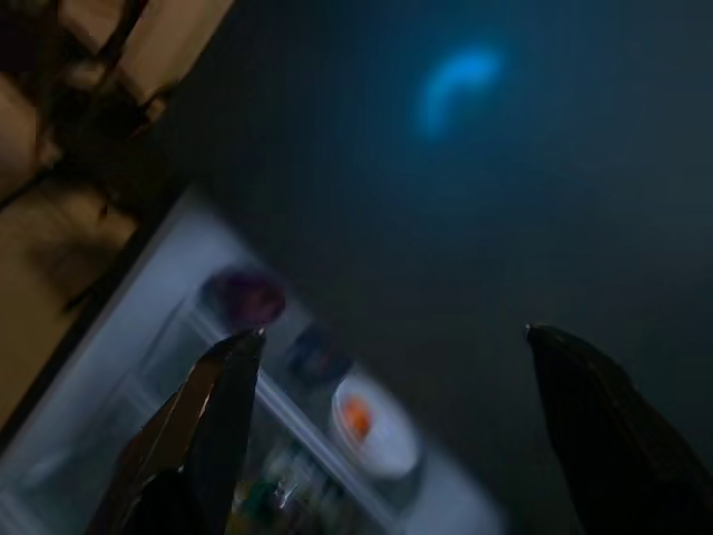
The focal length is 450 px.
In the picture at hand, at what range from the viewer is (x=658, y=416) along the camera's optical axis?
0.251ft

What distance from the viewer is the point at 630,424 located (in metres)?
0.07

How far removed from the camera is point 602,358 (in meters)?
0.09

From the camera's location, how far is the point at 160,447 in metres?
0.07

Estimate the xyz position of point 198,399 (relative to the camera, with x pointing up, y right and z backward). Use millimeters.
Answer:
(-24, -28, -80)

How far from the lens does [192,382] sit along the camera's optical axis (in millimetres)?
84

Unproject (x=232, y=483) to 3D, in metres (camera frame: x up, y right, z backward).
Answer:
(-0.043, -0.024, -0.087)

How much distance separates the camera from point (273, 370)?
0.74 metres

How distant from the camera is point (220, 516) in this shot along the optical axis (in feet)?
0.26

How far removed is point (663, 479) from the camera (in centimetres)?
6.7

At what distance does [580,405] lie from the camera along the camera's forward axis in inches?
3.42
